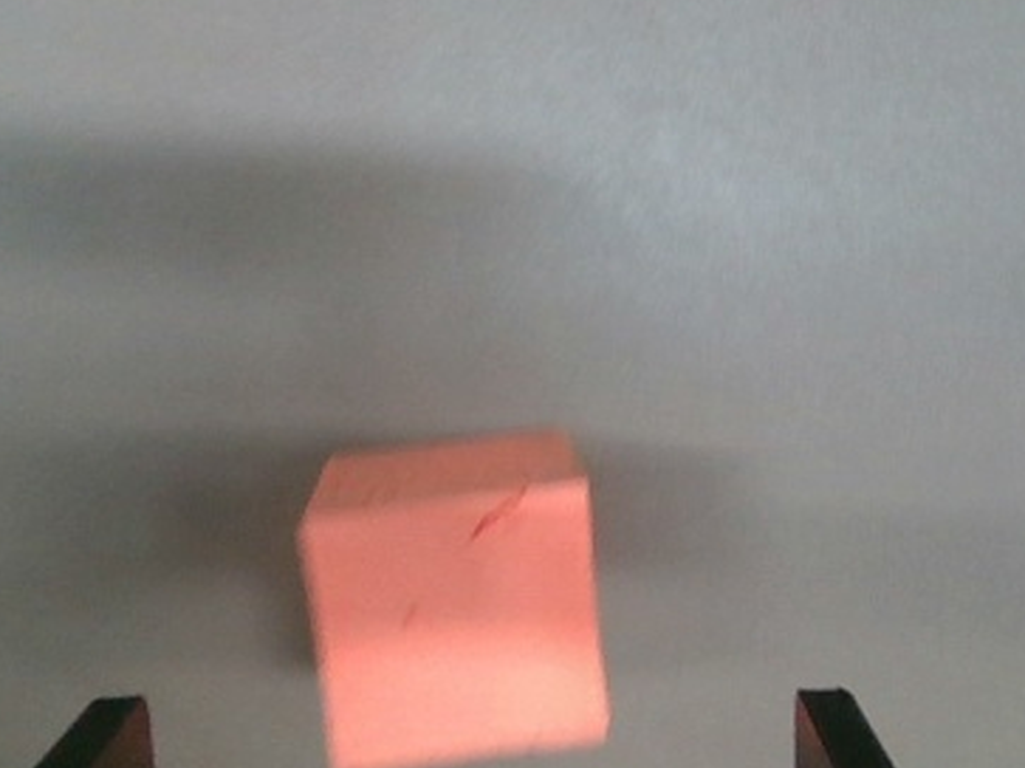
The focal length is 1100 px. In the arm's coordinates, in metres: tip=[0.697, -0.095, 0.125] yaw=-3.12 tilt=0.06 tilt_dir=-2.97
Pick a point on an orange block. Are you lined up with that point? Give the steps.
Orange block: pixel (458, 605)
Spot straight below the gripper: (474, 558)
Error right in the image ≈ -0.004 m
Error up in the image ≈ -0.011 m
Image right, in the arm's axes = (cos(yaw), sin(yaw)) = (cos(-3.12), sin(-3.12)) = (-1.000, -0.022)
Image up, in the arm's axes = (-sin(yaw), cos(yaw)) = (0.022, -1.000)
Move = error right · image right + error up · image up = -0.004 · (-1.000, -0.022) + (-0.011) · (0.022, -1.000) = (0.004, 0.011) m
Goal = tip + move = (0.697, -0.095) + (0.004, 0.011) = (0.701, -0.084) m
Length of the move = √(0.004² + 0.011²) = 0.012 m
Lined up (within 0.02 m)? 0.012 < 0.02, so yes
